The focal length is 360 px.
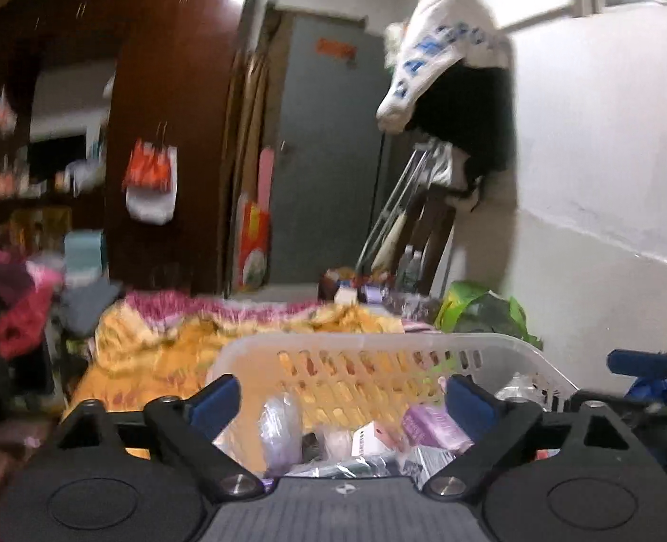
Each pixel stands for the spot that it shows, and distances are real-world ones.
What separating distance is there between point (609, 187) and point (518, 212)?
383 mm

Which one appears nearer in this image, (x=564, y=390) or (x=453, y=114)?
(x=564, y=390)

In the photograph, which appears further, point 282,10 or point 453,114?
point 282,10

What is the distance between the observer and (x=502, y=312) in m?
0.700

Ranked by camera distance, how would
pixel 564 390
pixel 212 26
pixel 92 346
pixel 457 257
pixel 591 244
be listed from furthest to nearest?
pixel 212 26 → pixel 457 257 → pixel 92 346 → pixel 591 244 → pixel 564 390

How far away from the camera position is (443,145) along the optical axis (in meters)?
1.303

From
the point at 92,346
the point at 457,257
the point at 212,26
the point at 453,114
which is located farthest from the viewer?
the point at 212,26

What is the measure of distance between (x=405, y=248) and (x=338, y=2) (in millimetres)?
2100

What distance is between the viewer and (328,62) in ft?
7.148

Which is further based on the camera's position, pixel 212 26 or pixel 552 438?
pixel 212 26

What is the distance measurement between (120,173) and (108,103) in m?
0.797

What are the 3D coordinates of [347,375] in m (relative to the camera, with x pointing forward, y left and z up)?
(0.276, -0.011, -0.083)

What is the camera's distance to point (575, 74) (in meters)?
0.740

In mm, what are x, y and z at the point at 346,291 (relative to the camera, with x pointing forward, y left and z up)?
(1488, -55, -86)

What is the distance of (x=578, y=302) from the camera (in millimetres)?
764

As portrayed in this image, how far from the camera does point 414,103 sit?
3.087 feet

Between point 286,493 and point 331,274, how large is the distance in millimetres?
1573

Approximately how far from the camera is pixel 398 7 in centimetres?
219.5

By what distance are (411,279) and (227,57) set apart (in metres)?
1.669

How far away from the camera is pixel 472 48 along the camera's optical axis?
0.984 metres

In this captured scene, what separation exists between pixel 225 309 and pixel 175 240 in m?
1.205

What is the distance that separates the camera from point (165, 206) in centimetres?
194.7

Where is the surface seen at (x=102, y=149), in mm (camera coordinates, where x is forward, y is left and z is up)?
(2036, 1648, 902)
